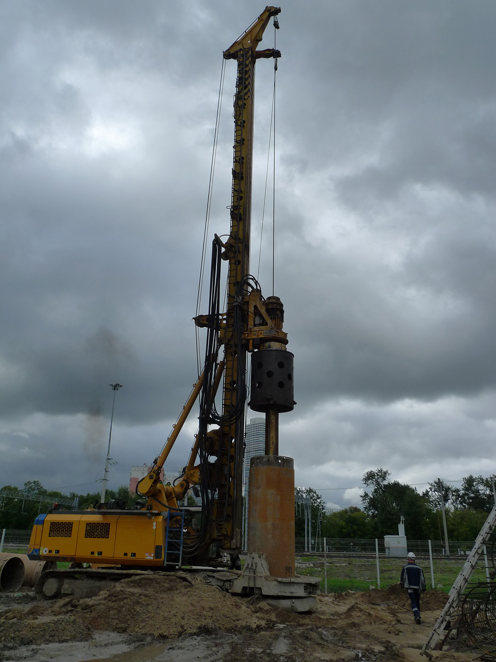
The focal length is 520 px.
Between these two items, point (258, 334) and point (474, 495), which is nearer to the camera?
point (258, 334)

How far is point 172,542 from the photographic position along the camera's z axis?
14.8 m

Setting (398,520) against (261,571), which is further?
(398,520)

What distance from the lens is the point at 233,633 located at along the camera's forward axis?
421 inches

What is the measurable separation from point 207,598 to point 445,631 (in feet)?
17.7

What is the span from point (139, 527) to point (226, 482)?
285 cm

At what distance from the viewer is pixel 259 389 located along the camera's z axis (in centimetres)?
1598

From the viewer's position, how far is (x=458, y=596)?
895cm

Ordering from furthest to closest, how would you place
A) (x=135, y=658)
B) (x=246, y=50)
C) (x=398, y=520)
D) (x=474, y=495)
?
(x=474, y=495)
(x=398, y=520)
(x=246, y=50)
(x=135, y=658)

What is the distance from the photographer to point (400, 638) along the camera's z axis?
10.5m

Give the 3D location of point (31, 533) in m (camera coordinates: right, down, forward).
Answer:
(-6.55, 6.14, 15.80)

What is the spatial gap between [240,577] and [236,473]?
326 cm

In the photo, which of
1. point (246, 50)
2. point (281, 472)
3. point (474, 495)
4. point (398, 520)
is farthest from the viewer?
point (474, 495)

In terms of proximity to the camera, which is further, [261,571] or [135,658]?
[261,571]

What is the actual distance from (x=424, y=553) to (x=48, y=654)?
18662 mm

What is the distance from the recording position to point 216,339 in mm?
17375

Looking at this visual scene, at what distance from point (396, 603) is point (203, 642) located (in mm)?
7971

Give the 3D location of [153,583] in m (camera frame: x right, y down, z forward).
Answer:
(-2.35, 6.26, 12.94)

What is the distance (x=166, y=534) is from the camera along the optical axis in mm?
14586

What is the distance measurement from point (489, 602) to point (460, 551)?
574 inches

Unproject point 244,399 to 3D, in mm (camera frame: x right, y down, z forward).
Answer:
(-121, 2096, 15930)

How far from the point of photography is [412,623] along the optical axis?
12539 millimetres

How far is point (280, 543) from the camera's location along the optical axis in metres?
14.0
